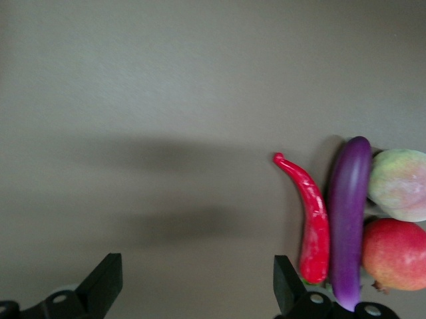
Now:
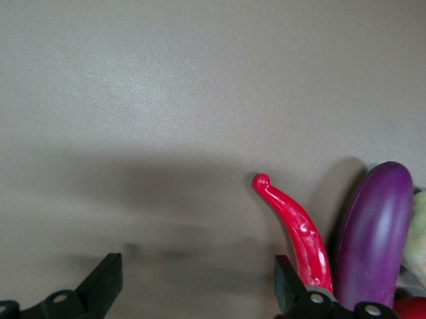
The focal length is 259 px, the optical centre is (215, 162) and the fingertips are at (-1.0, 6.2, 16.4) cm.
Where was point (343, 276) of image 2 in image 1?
[333, 208]
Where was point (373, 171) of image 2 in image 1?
[347, 143]
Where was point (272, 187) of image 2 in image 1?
[286, 160]
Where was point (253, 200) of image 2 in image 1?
[274, 170]
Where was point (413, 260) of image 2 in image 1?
[374, 195]
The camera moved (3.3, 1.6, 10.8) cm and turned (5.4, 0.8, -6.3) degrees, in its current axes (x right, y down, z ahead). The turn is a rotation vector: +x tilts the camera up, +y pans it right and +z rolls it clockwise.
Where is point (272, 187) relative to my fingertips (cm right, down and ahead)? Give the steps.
Same point in image 1: (286, 160)
Lens distortion: small
Without the rotation = (286, 160) rotated by (-5.4, -0.8, 6.3) degrees = (281, 192)
Parallax in x = 281 - 272 = 9 px, too small to triangulate
Depth ≈ 17.5 cm
Right of the camera = (x - centre x) × depth / focal length = (272 - 215) × 17.5 / 259 = 3.9 cm
Down from the camera = (y - centre y) × depth / focal length = (187 - 162) × 17.5 / 259 = 1.7 cm
From the fingertips = (right, down, depth) - fingertips = (3.9, 1.7, 17.5) - (-1.0, 6.2, 16.4) = (4.9, -4.5, 1.1) cm
Would closing now pinch that exact spot? no
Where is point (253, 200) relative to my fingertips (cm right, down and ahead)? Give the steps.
Same point in image 1: (274, 170)
Lens distortion: small
Without the rotation = (274, 170) rotated by (-5.4, -0.8, 6.3) degrees = (268, 201)
Parallax in x = 268 - 253 = 15 px
Pixels from centre = 268 - 215 = 53 px
Depth = (focal length × move right - pixels from centre × move ahead) / parallax = (259 × 3.3 - 53 × 10.8) / 15 = (854.7 - 572.4) / 15 = 282.3 / 15 = 18.8 cm
Right of the camera = (x - centre x) × depth / focal length = (253 - 215) × 18.8 / 259 = 2.8 cm
Down from the camera = (y - centre y) × depth / focal length = (200 - 162) × 18.8 / 259 = 2.8 cm
From the fingertips = (right, down, depth) - fingertips = (2.8, 2.8, 18.8) - (-1.0, 6.2, 16.4) = (3.8, -3.4, 2.4) cm
Would closing now pinch that exact spot? no
